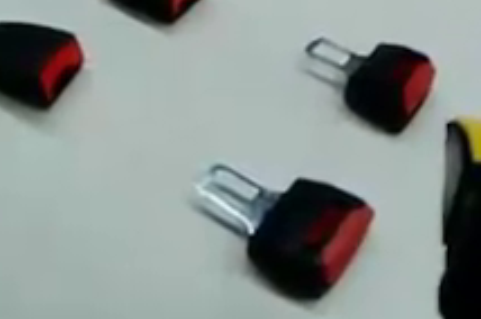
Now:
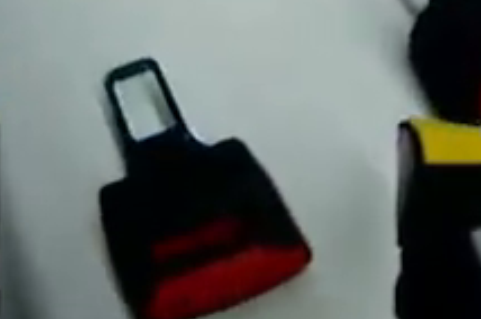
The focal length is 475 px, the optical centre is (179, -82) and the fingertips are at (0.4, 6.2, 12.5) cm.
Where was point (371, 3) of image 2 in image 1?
[307, 90]
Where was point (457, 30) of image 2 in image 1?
[373, 80]
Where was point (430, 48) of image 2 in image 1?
[360, 97]
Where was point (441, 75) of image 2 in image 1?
[376, 108]
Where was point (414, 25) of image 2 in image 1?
[344, 90]
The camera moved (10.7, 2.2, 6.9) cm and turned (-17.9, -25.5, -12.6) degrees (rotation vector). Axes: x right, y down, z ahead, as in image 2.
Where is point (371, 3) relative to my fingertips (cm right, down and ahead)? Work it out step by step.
Same point in image 1: (307, 90)
Lens distortion: large, but it mostly cancels out here
With the camera's turn undone = (307, 90) rotated by (17.9, 25.5, 12.6) degrees = (526, 7)
Disparity in x = 526 - 371 = 155 px
Pixels from centre = 526 - 179 = 347 px
Depth = (focal length * move right - pixels from centre * move ahead) / disparity = (475 * 10.7 - 347 * 6.9) / 155 = (5082.5 - 2394.3) / 155 = 2688.2 / 155 = 17.3 cm
Right of the camera: about 7.6 cm
Down from the camera: about 3.3 cm
Offset = (right, down, depth) - fingertips = (7.6, 3.3, 17.3) - (0.4, 6.2, 12.5) = (7.2, -2.9, 4.8) cm
Between the fingers? no
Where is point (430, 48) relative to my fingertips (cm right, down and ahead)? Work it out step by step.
Same point in image 1: (360, 97)
Lens distortion: large, but it mostly cancels out here
With the camera's turn undone = (360, 97) rotated by (17.9, 25.5, 12.6) degrees = (596, 36)
Disparity in x = 596 - 430 = 166 px
Pixels from centre = 596 - 179 = 417 px
Depth = (focal length * move right - pixels from centre * move ahead) / disparity = (475 * 10.7 - 417 * 6.9) / 166 = (5082.5 - 2877.3) / 166 = 2205.2 / 166 = 13.3 cm
Right of the camera: about 8.0 cm
Down from the camera: about 4.2 cm
Offset = (right, down, depth) - fingertips = (8.0, 4.2, 13.3) - (0.4, 6.2, 12.5) = (7.6, -2.0, 0.8) cm
Between the fingers? no
